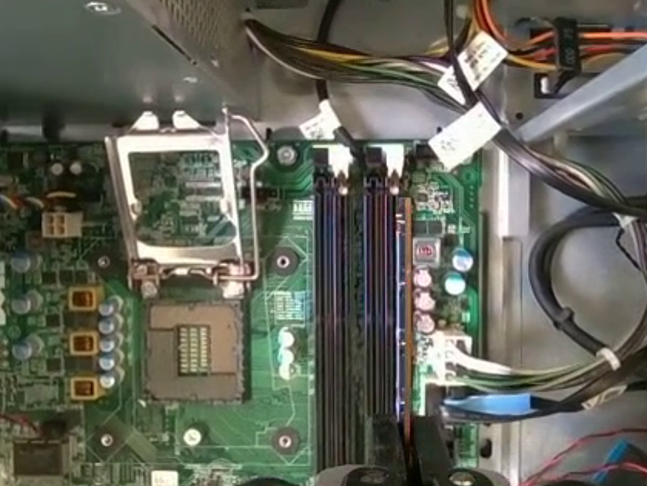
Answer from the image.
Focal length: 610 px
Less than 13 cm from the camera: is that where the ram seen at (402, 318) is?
No.
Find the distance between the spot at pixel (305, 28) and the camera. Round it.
26 cm.
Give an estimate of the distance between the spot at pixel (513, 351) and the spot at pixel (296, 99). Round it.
14 cm.
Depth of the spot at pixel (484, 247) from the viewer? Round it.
26 cm.
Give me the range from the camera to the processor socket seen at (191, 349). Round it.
26 cm.
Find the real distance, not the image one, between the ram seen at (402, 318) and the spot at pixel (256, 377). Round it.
7 cm.
